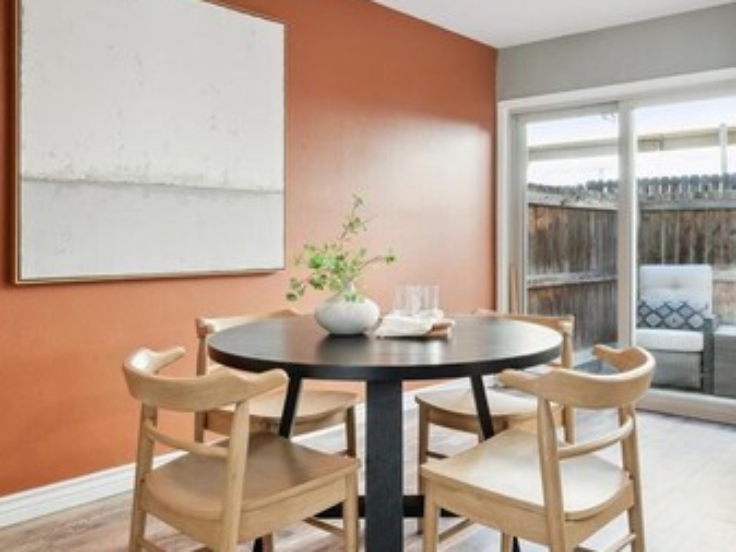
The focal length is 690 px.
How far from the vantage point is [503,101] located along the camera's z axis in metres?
5.21

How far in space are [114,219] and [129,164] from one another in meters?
0.25

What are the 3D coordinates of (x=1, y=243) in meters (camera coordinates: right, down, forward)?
(-1.43, -0.14, 2.83)

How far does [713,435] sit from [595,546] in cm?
182

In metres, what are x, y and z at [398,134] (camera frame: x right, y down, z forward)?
(0.21, -0.93, 4.44)

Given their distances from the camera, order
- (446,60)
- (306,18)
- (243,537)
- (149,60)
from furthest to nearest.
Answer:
(446,60) > (306,18) > (149,60) > (243,537)

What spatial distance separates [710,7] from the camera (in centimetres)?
409

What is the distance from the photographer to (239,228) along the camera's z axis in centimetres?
354

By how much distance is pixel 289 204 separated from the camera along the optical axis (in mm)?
3810

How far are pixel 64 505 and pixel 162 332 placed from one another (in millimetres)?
802

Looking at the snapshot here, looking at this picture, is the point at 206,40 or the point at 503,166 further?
the point at 503,166

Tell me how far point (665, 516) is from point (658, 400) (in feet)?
5.93

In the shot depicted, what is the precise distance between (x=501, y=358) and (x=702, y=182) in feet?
10.6

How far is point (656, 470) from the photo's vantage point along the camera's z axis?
132 inches

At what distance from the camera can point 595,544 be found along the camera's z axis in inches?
100

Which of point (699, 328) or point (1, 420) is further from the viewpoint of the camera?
point (699, 328)

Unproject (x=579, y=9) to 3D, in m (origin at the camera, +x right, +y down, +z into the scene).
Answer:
(1.37, -1.72, 4.27)

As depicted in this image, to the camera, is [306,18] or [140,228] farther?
[306,18]

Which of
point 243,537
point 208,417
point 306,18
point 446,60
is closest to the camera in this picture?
point 243,537

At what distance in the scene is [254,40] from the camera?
3544 mm

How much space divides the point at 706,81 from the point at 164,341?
3528mm

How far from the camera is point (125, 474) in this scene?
3.25 metres

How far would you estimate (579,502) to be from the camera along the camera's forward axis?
171 centimetres
